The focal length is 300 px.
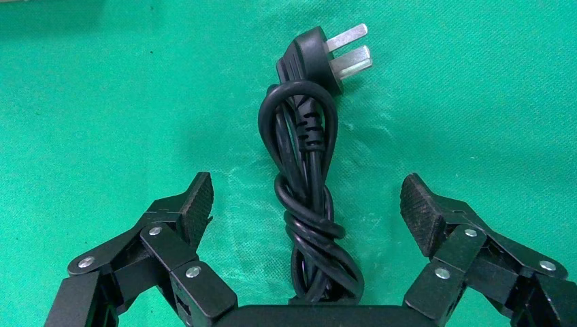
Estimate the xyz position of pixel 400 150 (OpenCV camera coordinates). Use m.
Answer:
(0.064, -0.010, 0.170)

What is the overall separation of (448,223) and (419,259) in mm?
71

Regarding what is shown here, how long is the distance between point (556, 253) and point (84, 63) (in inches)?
12.28

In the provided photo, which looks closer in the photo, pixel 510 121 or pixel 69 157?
pixel 510 121

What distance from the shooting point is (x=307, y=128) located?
0.468 ft

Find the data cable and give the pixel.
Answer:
(308,184)

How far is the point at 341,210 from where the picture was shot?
0.590 ft

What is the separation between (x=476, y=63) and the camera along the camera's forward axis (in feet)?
0.52

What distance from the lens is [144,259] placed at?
10.0 centimetres

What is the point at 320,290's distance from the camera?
0.15 metres

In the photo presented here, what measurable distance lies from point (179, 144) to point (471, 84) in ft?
0.58

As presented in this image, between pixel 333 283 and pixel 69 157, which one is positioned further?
pixel 69 157

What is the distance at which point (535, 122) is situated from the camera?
15.6 centimetres

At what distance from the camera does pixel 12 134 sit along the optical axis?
0.22 m

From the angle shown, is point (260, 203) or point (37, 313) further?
point (37, 313)

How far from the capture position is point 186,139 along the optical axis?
0.632 feet

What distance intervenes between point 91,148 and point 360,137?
184 millimetres

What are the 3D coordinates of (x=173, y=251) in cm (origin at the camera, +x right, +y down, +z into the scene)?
(-3.8, 2.7, 9.6)
